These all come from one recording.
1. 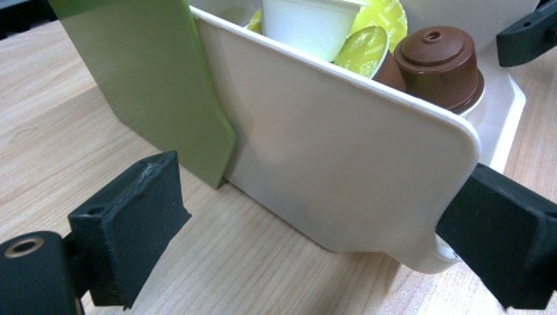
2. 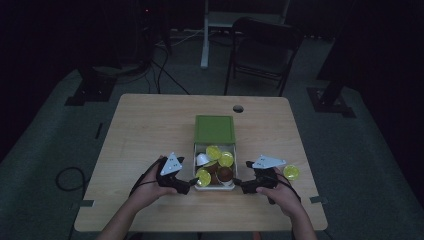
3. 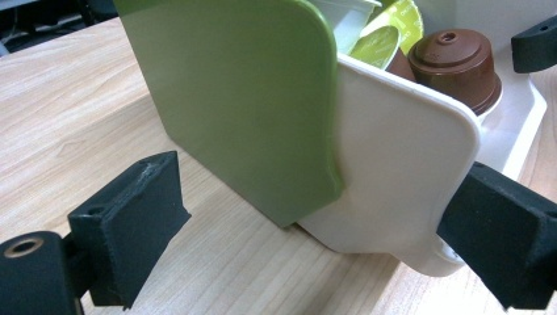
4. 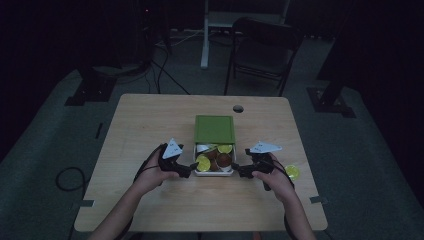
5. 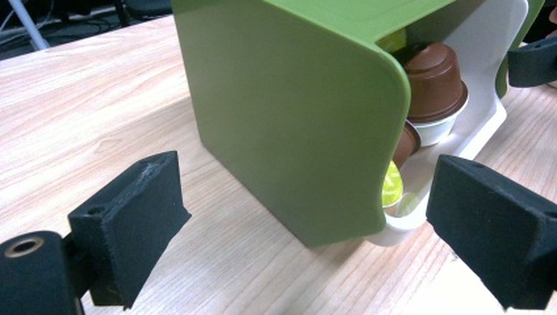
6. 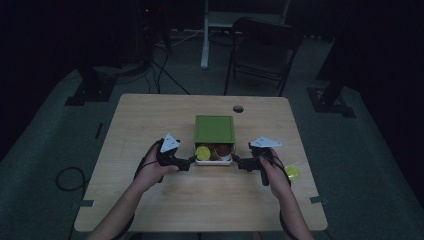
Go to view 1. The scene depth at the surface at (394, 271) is 15.3 centimetres.
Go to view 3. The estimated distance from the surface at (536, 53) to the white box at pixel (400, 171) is 12.6 centimetres.
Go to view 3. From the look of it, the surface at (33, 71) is 28.5 centimetres from the camera.
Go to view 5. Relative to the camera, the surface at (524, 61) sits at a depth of 15.2 centimetres.
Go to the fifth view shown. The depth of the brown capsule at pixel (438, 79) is 15.5 centimetres.
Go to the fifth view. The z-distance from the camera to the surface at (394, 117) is 8.2 centimetres.
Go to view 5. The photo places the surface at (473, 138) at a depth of 16.0 centimetres.
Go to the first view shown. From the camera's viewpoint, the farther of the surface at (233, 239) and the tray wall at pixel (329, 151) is the surface at (233, 239).
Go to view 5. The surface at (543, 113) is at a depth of 27.7 centimetres.
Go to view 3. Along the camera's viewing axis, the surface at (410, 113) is 6.6 centimetres out.
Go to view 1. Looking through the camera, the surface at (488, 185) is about 6.6 centimetres away.
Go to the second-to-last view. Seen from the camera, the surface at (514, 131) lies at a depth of 25.7 centimetres.
